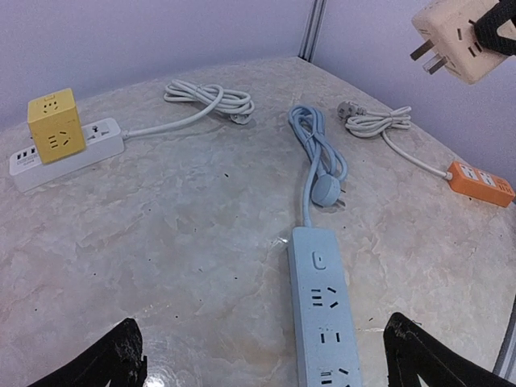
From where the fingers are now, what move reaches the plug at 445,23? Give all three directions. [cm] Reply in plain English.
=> 11.5 cm to the right, 12.5 cm up and 9.8 cm forward in the hand's frame.
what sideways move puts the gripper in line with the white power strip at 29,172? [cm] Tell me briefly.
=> 27.5 cm to the left or so.
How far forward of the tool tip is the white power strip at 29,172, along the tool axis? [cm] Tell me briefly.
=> 18.7 cm from the fingertips.
